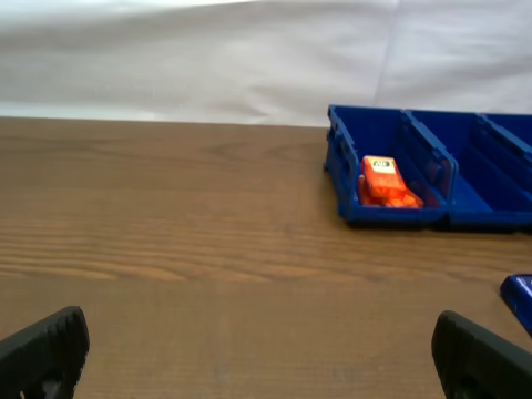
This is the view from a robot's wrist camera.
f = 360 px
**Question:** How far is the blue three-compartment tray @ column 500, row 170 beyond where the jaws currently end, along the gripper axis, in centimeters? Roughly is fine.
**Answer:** 33 cm

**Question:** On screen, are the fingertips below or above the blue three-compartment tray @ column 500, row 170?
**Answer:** below

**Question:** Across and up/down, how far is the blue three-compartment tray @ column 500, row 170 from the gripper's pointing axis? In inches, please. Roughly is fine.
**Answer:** 10 in to the right, then 3 in down

